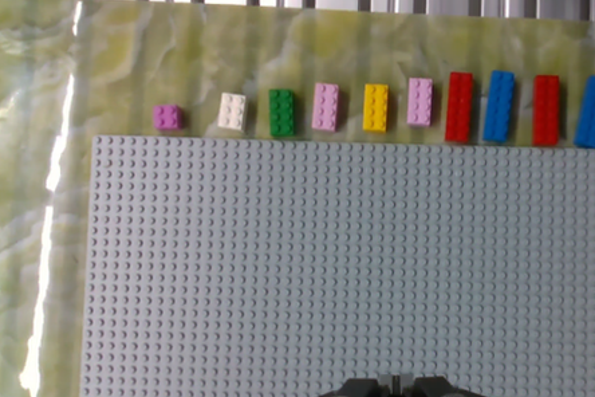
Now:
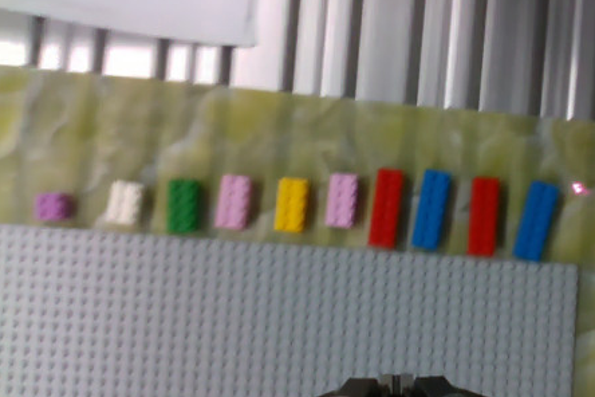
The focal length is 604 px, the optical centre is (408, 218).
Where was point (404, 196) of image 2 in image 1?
[474, 96]
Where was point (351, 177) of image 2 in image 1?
[427, 81]
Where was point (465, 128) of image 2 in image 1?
[525, 34]
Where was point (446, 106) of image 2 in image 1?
[507, 16]
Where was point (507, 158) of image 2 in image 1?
[564, 60]
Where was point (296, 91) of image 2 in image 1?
[373, 10]
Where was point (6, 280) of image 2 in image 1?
[130, 184]
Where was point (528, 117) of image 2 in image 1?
[580, 22]
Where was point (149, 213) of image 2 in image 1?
[252, 121]
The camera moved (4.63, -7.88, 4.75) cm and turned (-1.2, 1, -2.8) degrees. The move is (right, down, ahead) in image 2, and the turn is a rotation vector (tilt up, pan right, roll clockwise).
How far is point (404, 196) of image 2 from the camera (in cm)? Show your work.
Same point in image 1: (474, 96)
Lens distortion: small
Corrected for the turn = (474, 96) rotated by (1.2, -1, 2.8) degrees = (470, 86)
Shift in y = 86 - 196 = -110 px
Pixels from centre = 86 - 218 = -132 px
Depth = (focal length * move down - pixels from centre * move ahead) / shift = (604 * (-7.88) - (-132) * 4.75) / (-110) = (-4759.52 - (-627)) / (-110) = -4132.52 / (-110) = 37.6 cm
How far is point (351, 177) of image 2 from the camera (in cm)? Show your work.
Same point in image 1: (427, 81)
Lens distortion: small
Corrected for the turn = (427, 81) rotated by (1.2, -1, 2.8) degrees = (424, 69)
Shift in y = 69 - 177 = -108 px
Pixels from centre = 69 - 218 = -149 px
Depth = (focal length * move down - pixels from centre * move ahead) / shift = (604 * (-7.88) - (-149) * 4.75) / (-108) = (-4759.52 - (-707.75)) / (-108) = -4051.77 / (-108) = 37.5 cm
